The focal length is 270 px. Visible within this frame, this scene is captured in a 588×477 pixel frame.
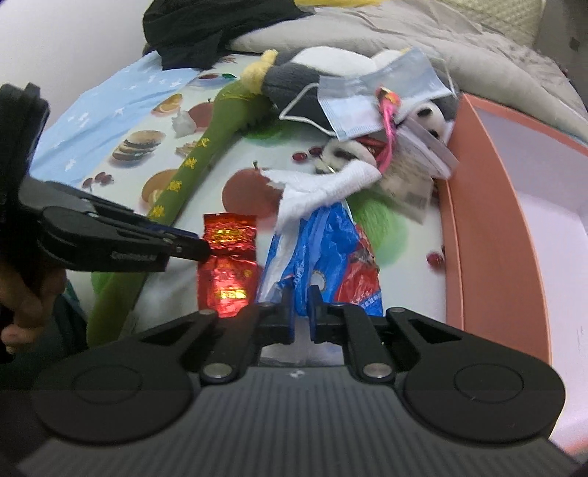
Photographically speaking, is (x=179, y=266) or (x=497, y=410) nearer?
(x=497, y=410)

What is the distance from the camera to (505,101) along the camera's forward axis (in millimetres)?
458

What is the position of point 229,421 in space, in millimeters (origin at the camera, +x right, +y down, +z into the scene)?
(-13, 36, 40)

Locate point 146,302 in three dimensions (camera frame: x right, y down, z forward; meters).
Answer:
(-0.147, 0.074, 0.227)

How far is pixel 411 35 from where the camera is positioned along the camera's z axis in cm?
54.4

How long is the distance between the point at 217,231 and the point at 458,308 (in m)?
0.218

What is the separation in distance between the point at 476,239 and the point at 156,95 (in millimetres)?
631

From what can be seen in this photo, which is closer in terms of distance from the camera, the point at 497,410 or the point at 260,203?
the point at 497,410

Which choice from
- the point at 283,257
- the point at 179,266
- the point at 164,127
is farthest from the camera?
the point at 164,127

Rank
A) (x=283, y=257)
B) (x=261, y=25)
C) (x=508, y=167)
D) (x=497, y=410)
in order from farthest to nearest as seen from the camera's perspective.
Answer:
1. (x=261, y=25)
2. (x=508, y=167)
3. (x=283, y=257)
4. (x=497, y=410)

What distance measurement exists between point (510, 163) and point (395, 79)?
0.636ft

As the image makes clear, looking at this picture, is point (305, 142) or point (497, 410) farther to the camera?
point (305, 142)

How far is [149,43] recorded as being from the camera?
583mm

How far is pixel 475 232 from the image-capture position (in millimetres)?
193

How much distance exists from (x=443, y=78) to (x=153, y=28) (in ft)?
2.414

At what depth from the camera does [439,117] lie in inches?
10.57

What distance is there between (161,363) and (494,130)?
37.2 cm

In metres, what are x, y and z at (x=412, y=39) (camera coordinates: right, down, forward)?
(0.275, -0.453, 0.502)

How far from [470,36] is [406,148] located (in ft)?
2.692

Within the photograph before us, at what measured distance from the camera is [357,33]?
20.89 inches

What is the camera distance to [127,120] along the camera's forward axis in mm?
436

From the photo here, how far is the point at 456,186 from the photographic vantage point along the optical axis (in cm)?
24.9
